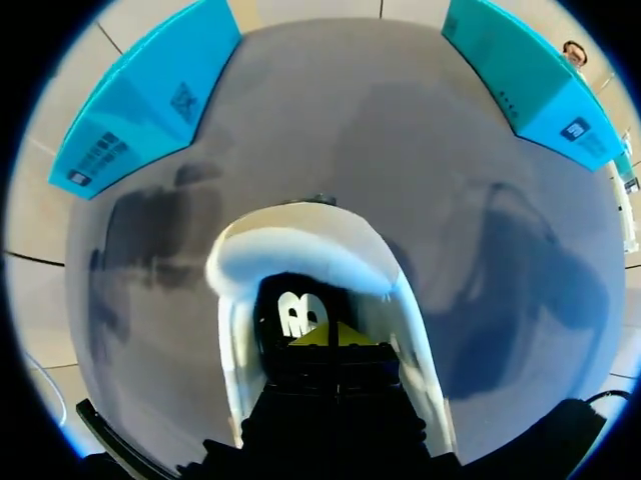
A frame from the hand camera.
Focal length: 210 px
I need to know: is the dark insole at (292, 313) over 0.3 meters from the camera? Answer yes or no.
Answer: No
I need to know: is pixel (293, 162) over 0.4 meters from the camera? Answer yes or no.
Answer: No
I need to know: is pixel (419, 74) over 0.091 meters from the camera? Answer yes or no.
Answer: Yes
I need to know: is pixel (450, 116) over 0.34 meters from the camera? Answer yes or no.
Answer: No
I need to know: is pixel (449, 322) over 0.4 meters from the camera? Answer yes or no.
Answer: No
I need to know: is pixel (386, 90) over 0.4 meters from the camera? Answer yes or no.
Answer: No
